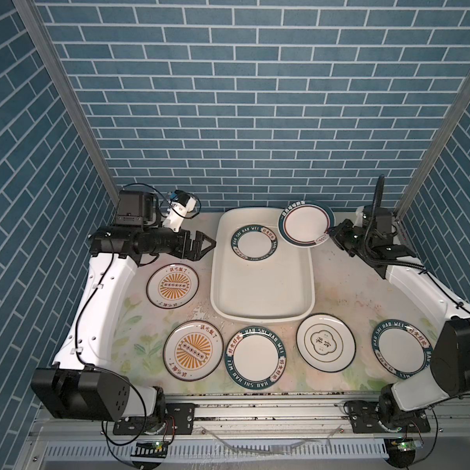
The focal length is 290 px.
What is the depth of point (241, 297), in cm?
97.1
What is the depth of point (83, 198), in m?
0.975
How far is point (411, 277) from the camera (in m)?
0.566
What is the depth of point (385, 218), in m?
0.662
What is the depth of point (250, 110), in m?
0.923
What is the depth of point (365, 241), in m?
0.678
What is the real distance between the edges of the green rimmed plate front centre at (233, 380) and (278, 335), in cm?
18.0
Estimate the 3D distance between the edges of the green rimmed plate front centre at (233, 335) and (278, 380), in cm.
17.9
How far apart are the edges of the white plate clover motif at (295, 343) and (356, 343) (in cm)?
18.2
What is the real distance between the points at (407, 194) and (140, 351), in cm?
115.4
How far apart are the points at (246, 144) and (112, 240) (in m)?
0.664
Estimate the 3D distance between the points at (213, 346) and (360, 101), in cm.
88.6
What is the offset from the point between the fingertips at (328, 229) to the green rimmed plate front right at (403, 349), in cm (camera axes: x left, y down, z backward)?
-22.4, 36.4, 1.3
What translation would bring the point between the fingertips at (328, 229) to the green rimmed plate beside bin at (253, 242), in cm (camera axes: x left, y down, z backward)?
22.8, 4.2, -23.7
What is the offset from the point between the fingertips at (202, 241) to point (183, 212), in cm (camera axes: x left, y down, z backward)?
3.1, -6.6, 8.0
